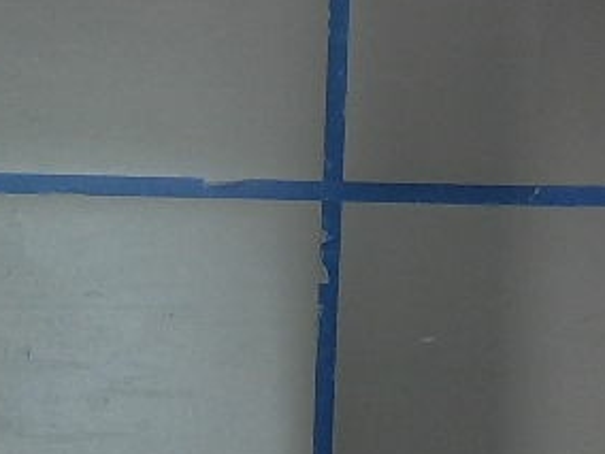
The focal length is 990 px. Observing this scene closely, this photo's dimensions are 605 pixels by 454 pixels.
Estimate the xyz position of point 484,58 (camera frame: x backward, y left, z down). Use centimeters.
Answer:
(-48.9, -8.9, -8.2)

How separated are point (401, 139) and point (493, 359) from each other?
12.1 centimetres

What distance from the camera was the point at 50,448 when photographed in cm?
50.3

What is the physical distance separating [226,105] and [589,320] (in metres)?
0.212

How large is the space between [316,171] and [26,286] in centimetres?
15.7

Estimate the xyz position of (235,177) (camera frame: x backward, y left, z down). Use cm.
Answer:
(-49.0, 3.3, -2.4)

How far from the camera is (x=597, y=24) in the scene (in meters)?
0.490

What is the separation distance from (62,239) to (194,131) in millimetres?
86

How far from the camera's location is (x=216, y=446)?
19.94 inches

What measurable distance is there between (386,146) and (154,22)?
0.424ft

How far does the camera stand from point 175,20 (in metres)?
0.480

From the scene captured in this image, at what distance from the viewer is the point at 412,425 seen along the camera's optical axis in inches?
20.05

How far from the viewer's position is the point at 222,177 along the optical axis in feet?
1.608

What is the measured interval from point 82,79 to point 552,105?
0.232 meters

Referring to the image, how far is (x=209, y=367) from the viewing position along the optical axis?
50.1 cm

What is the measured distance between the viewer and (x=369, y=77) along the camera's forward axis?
0.488 meters

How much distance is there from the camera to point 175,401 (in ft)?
1.649

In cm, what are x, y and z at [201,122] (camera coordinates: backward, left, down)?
(-48.7, 5.0, -5.2)
